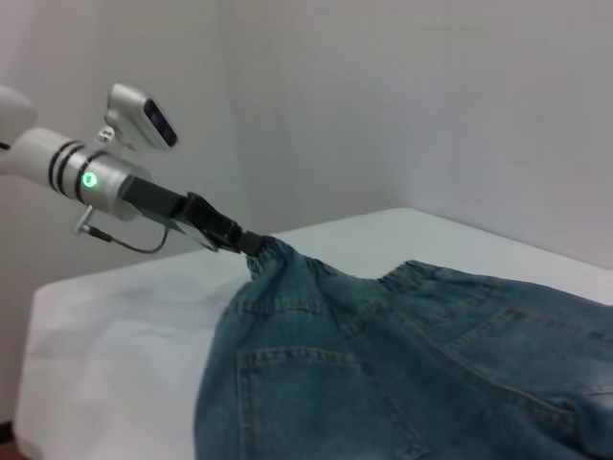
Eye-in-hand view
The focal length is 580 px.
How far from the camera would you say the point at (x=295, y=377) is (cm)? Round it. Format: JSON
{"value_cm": 45}
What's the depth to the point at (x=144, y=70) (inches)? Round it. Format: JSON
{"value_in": 53}
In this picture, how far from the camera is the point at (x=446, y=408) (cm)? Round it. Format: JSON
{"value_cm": 40}
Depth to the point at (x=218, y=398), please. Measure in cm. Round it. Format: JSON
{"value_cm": 43}
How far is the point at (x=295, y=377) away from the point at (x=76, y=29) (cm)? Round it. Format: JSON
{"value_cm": 111}
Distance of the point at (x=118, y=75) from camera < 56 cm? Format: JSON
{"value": false}
